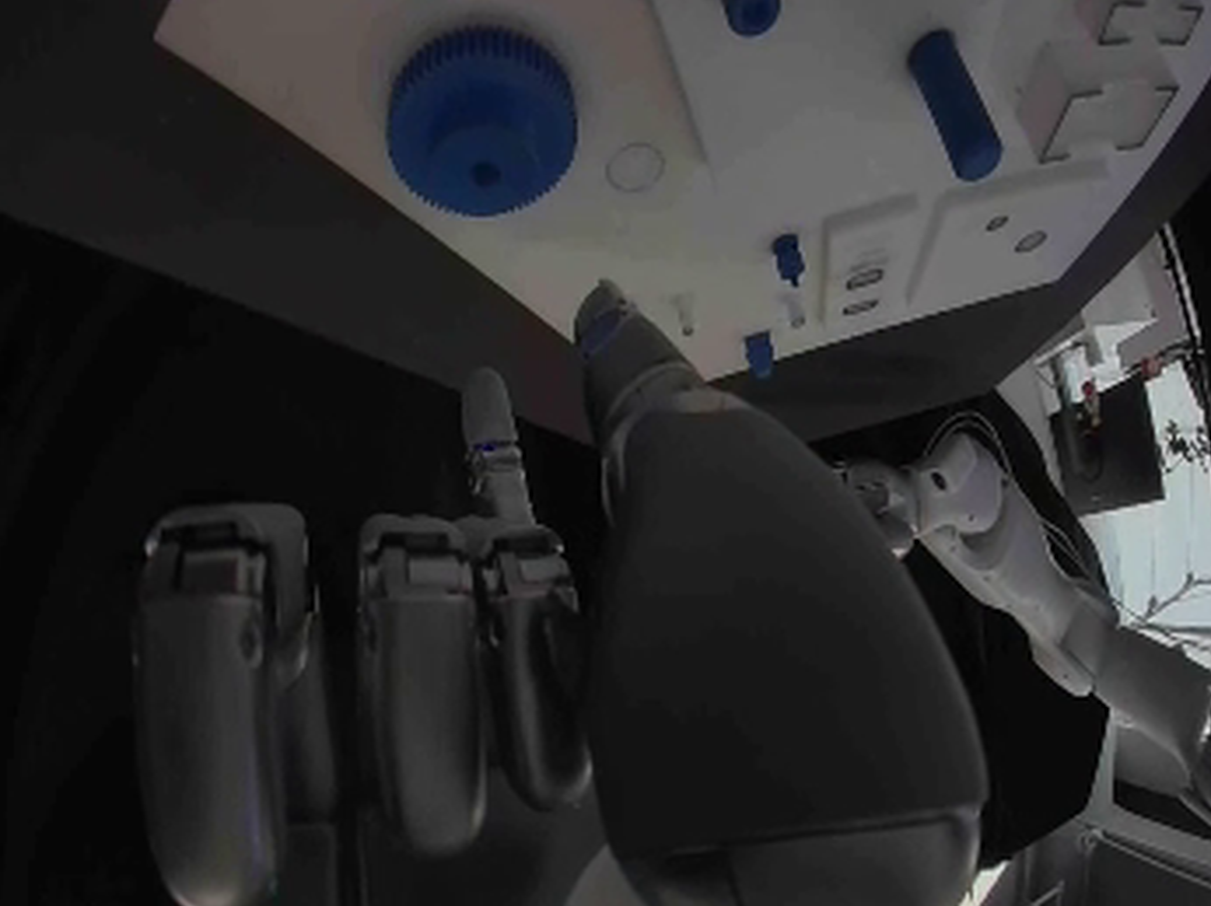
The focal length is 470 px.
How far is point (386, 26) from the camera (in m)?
0.101
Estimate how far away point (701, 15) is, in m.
0.099
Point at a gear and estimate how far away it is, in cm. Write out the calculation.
Position in the image: (488, 110)
Edge pixels: (481, 26), (481, 215)
Span in pixels = 215 - 26 = 189 px
True span ≈ 5.1 cm
Distance = focal length × true span / span in pixels = 470 × 5.1 / 189 = 12.7 cm
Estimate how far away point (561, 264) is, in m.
0.221
